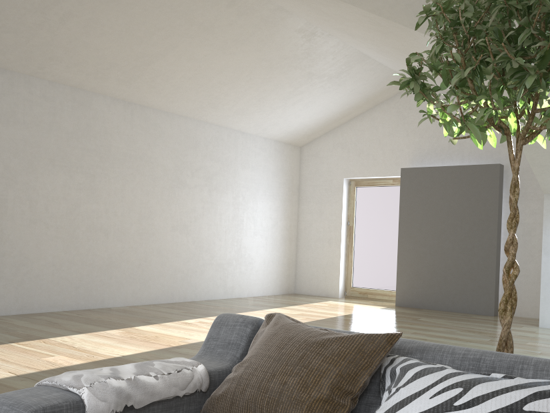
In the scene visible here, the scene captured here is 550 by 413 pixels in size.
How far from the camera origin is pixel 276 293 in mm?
10664

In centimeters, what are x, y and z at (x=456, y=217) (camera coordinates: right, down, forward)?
(277, 17, 891)

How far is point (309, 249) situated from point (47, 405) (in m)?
9.59

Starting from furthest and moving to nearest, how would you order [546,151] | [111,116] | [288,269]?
[288,269] > [111,116] > [546,151]

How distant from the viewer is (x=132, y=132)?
824 centimetres

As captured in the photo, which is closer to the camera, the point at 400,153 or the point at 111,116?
the point at 111,116

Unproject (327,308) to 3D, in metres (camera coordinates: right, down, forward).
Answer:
(0.78, 1.52, 8.71)

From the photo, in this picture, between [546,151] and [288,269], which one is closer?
[546,151]

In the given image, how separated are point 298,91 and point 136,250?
3.38m

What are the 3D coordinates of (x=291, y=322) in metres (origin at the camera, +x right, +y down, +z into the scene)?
(0.05, 0.37, 1.85)

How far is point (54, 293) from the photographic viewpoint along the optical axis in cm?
730

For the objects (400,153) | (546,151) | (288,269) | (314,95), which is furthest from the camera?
(288,269)

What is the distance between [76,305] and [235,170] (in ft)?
11.4

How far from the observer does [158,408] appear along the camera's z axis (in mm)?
1713

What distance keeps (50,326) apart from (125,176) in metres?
2.60

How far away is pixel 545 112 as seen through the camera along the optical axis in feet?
6.10

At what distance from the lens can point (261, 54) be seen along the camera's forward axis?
7.87 m

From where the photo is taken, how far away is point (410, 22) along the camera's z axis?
210 inches

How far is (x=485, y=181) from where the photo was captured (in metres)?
8.68

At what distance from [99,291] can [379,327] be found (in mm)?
3653

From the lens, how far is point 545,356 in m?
5.29

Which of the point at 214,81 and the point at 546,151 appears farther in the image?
the point at 214,81

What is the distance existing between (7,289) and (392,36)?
16.7 ft
